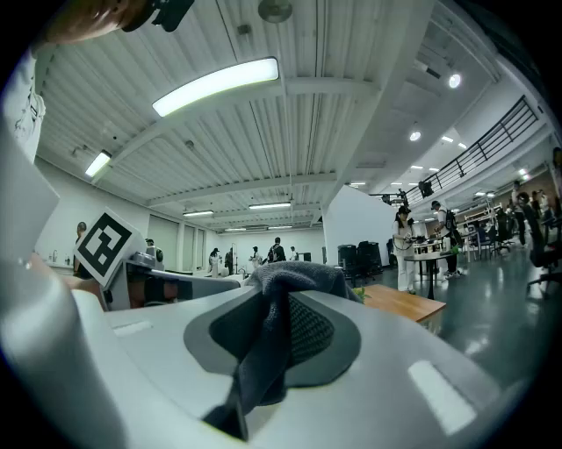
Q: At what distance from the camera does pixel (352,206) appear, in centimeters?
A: 467.5 centimeters
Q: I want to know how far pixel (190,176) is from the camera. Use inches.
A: 104.1 inches
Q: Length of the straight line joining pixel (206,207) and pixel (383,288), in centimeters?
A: 521.6 centimeters
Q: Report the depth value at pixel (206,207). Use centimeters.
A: 449.9 centimeters
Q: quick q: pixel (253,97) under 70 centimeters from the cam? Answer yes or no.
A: no
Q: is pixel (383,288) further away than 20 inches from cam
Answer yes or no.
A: yes
